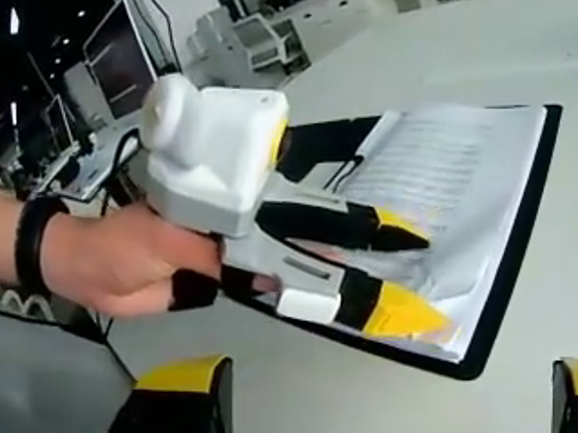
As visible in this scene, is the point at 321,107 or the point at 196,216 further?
the point at 321,107

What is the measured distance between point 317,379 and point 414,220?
0.150 meters

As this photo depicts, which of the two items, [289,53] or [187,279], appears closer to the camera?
[187,279]

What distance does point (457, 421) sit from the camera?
17.7 cm

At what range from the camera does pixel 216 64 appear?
399.9 centimetres

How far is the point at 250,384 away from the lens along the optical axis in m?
0.279

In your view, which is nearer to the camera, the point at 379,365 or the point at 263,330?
the point at 379,365

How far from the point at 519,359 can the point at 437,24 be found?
86.1 centimetres

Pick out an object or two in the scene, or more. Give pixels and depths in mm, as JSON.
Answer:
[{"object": "folder", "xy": [506, 256], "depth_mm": 238}]

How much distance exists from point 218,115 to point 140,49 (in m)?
0.585

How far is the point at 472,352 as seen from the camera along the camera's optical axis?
202 mm

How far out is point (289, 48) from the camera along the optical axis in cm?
329.0

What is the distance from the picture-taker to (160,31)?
13.361 feet

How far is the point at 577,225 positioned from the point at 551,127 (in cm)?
14.4

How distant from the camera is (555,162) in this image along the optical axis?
27.6 centimetres

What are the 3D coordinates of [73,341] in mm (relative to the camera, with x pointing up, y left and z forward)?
(-154, 281, 411)

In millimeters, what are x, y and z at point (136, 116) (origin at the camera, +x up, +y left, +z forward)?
(216, 357, 809)

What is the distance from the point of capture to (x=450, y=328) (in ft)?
0.701
